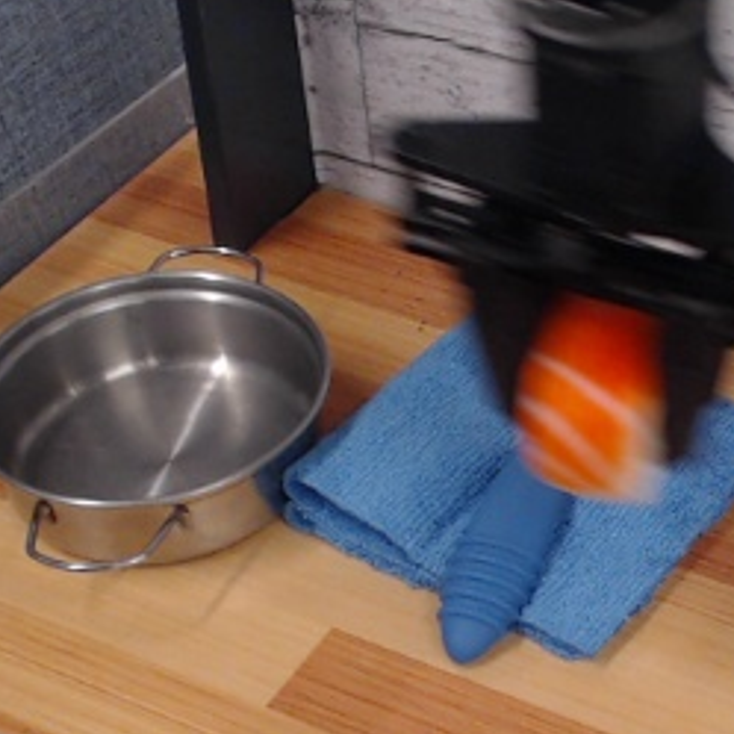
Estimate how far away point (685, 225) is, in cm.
37.5
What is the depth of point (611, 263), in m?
0.395
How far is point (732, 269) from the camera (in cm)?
38.4
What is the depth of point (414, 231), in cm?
40.8
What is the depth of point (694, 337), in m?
0.389
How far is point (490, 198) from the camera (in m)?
0.398
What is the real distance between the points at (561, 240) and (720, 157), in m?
0.040
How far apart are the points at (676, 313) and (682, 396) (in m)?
0.023
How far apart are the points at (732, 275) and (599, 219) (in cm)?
3.1
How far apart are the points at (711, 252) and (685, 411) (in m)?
0.038
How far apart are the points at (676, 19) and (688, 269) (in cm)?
6.3
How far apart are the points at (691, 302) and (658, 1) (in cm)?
6.7
